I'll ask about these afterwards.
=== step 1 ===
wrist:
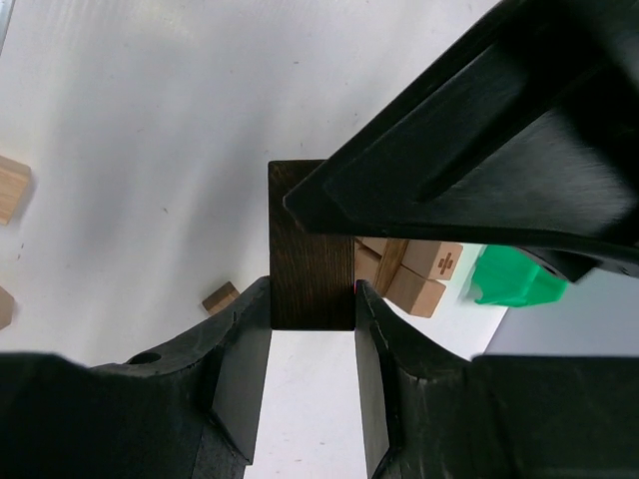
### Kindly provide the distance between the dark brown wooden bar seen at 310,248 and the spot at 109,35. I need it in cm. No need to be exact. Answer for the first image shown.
20 cm

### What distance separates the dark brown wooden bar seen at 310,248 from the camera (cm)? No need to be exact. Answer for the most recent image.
14 cm

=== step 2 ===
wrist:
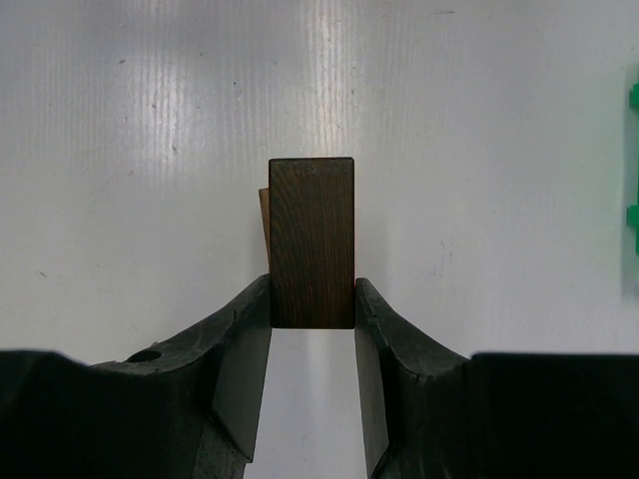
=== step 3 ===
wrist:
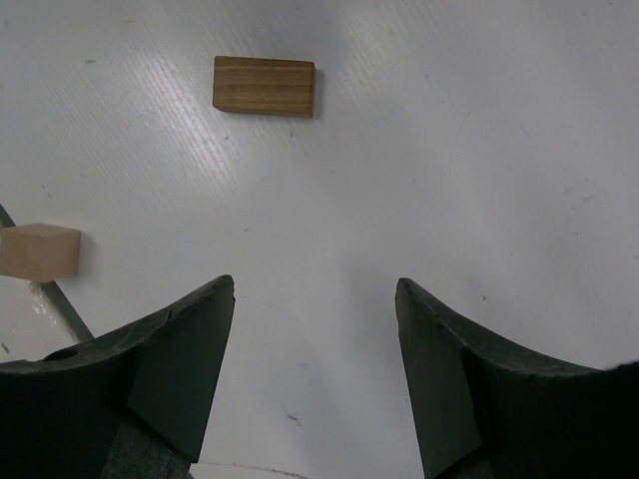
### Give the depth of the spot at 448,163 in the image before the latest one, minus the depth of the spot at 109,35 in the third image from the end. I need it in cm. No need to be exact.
5 cm

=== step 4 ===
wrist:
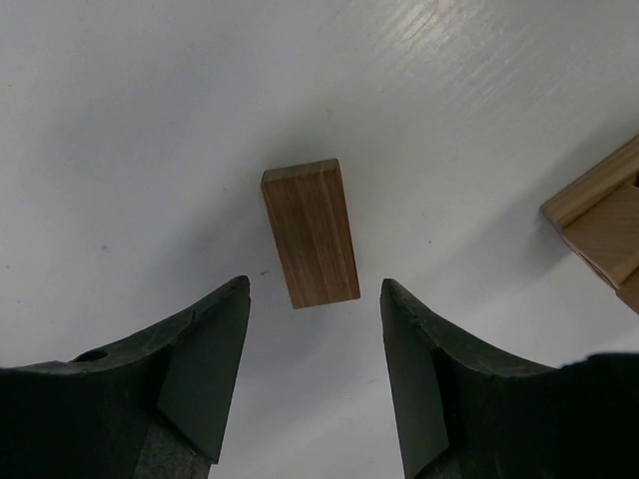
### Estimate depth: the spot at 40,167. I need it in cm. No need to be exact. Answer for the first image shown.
24 cm

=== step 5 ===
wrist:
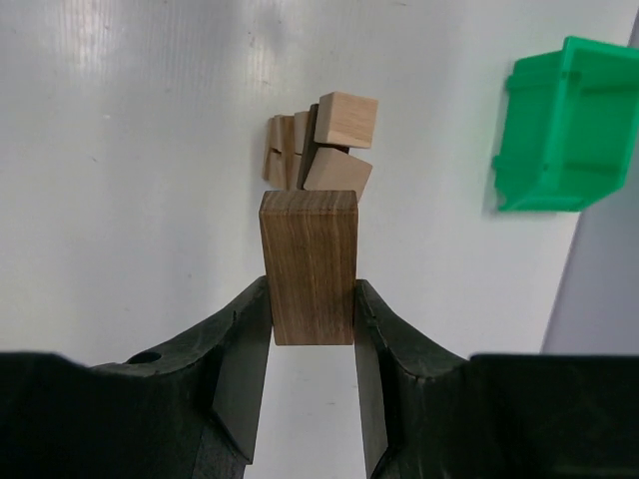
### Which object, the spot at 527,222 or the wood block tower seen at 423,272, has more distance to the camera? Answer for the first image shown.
The wood block tower seen at 423,272

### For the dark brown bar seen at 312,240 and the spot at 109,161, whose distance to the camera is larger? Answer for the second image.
The spot at 109,161

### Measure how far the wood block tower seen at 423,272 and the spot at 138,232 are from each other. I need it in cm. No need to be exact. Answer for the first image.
21 cm

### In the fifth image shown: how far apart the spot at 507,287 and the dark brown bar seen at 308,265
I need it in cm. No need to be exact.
47 cm

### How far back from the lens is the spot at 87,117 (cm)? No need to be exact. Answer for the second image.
25 cm

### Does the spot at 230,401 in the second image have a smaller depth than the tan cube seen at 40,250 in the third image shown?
Yes

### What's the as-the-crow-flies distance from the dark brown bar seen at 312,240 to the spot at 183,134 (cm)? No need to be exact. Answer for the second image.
17 cm

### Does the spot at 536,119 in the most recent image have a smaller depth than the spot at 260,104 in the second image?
No

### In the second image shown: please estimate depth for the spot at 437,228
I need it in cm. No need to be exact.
28 cm

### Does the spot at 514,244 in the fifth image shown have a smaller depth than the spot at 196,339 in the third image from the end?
No

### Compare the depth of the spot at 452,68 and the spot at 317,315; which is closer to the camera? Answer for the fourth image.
The spot at 452,68

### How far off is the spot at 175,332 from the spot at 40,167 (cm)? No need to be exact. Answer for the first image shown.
16 cm

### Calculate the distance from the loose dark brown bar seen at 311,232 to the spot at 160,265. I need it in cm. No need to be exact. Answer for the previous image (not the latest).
7 cm

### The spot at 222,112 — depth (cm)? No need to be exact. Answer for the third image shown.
25 cm

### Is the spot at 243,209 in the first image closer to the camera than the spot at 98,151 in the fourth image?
No

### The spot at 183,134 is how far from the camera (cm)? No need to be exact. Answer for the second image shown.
26 cm

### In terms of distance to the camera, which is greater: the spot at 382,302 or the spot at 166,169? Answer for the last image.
The spot at 166,169

